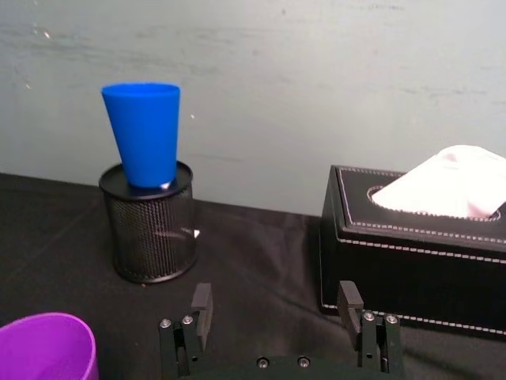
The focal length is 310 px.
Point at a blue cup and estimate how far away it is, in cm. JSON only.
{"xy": [143, 110], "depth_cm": 23.6}
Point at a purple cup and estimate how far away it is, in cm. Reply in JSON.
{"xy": [46, 346], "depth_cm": 18.0}
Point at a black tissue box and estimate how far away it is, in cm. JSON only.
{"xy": [429, 269], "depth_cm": 24.0}
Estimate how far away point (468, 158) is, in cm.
26.1
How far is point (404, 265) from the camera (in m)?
0.241
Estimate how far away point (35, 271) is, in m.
0.308
